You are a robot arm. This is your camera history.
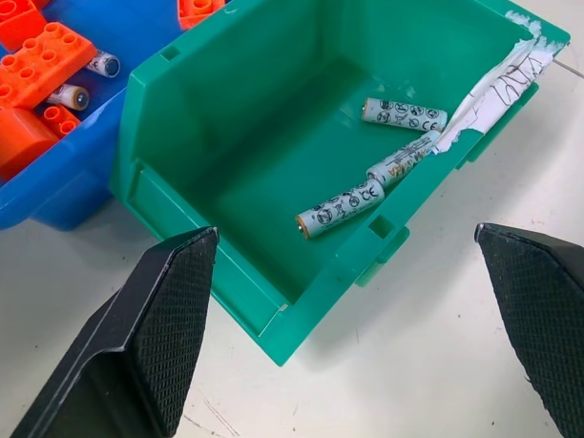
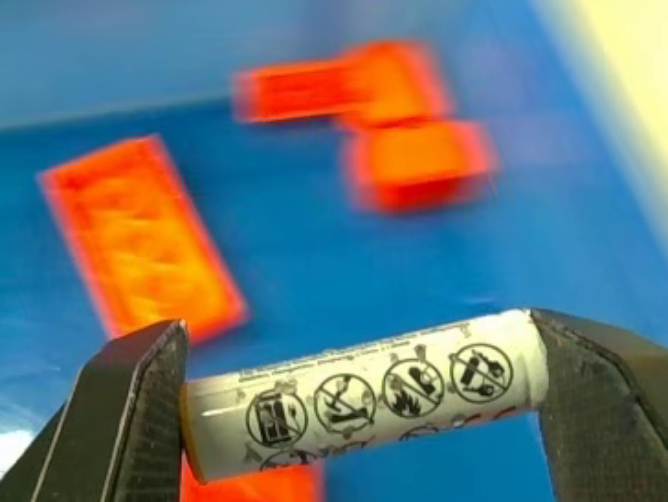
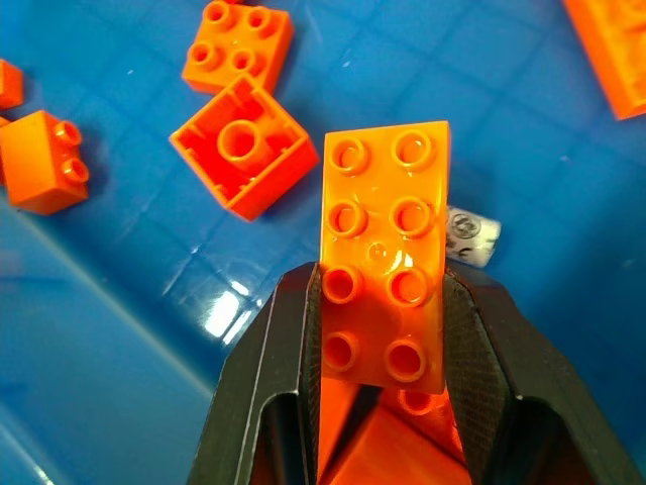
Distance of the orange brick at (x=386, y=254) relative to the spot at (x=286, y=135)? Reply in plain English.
Approximately 5.6cm.
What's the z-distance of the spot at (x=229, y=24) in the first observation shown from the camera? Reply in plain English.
Its depth is about 16.4cm.
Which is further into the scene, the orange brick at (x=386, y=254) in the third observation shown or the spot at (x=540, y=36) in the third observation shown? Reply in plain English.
I'd go with the spot at (x=540, y=36) in the third observation shown.
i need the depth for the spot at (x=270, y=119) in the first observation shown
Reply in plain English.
Around 23.9cm.
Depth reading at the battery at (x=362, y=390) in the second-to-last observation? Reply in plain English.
The battery at (x=362, y=390) in the second-to-last observation sits about 9.5cm away.
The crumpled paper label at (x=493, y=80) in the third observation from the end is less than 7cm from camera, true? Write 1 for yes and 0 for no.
0
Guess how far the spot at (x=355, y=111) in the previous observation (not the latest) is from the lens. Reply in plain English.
23.0cm, roughly.
